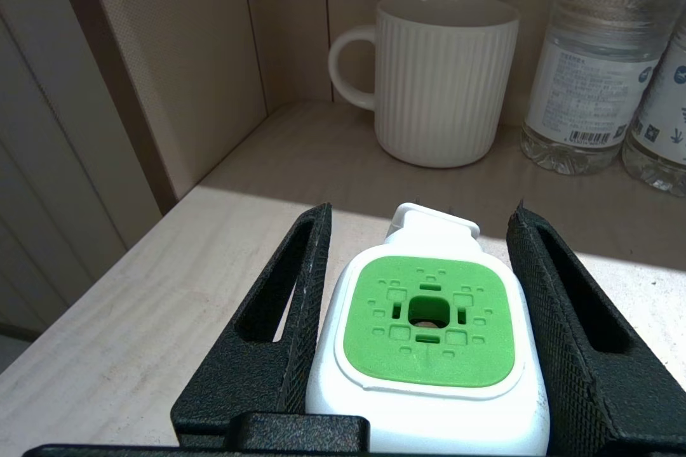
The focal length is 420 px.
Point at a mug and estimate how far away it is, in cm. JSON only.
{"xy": [444, 40], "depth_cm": 23.4}
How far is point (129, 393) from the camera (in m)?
0.162
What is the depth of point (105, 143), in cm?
52.0
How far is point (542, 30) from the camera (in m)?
0.291
